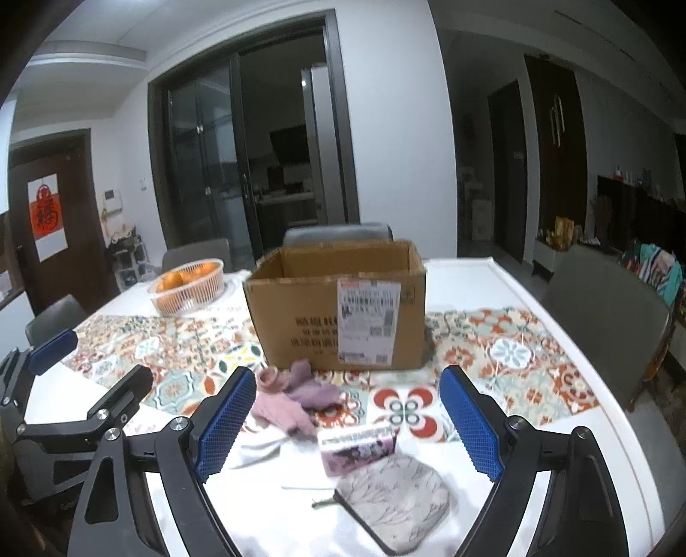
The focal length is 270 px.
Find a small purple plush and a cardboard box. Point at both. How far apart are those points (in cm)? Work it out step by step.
Small purple plush: at (315, 395), depth ≈ 30.6 cm
Cardboard box: at (301, 288), depth ≈ 31.8 cm
Gap in the image plane ≈ 13.2 cm
Depth gap = 31.8 - 30.6 = 1.2 cm
Distance = √(gap in the image plane² + depth gap²) = √(13.2² + 1.2²) = 13.3 cm
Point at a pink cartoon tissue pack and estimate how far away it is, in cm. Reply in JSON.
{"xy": [346, 449], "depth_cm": 20.7}
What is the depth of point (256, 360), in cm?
42.0
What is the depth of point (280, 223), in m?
3.58
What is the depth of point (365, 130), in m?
1.28
